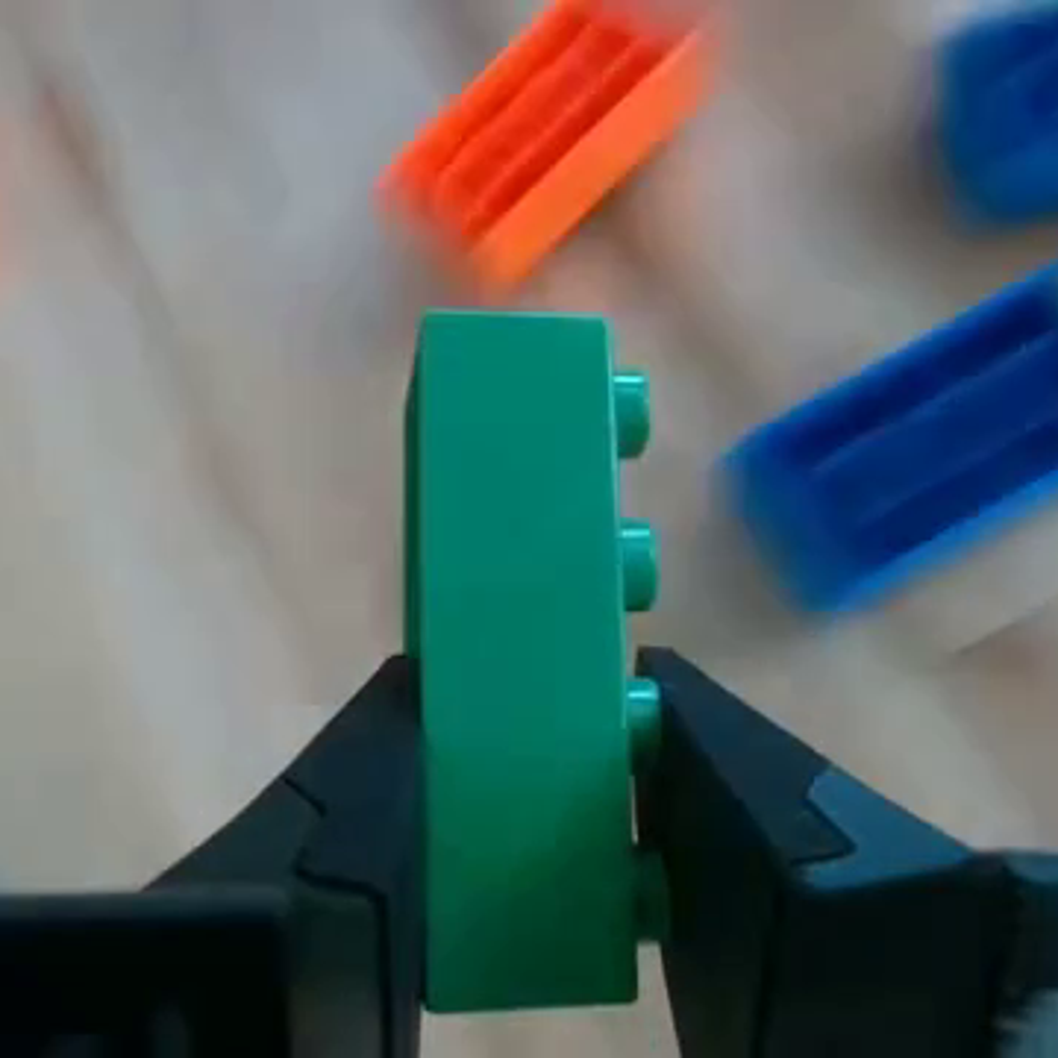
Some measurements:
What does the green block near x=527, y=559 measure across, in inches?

I'd put it at 0.8 in.

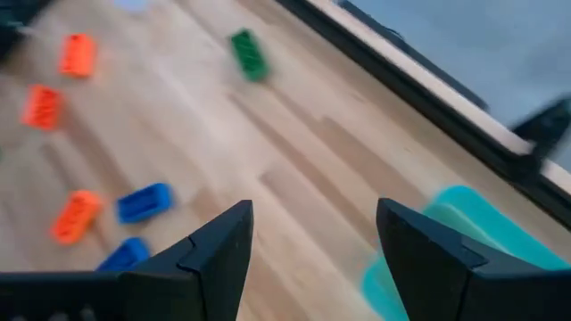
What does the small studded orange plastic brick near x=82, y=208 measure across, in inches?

I'd put it at 1.5 in.

